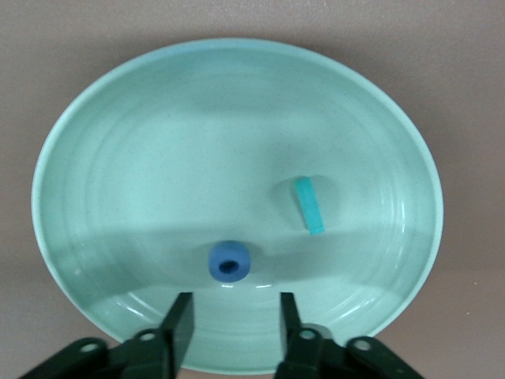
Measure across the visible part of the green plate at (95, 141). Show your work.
Actual size ≈ 18.8 cm
Opposite edges: (50, 272), (420, 135)
Size in pixels = √((420 − 50)² + (272 − 135)²) = 395 px
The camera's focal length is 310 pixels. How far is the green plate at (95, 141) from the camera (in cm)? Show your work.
Depth = focal length × actual size ÷ size in pixels = 310 × 18.8 ÷ 395 = 14.8 cm
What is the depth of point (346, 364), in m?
0.105
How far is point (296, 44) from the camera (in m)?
0.134
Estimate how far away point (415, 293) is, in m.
0.164
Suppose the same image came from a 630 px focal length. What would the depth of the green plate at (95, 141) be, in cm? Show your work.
Depth = focal length × actual size ÷ size in pixels = 630 × 18.8 ÷ 395 = 30.0 cm
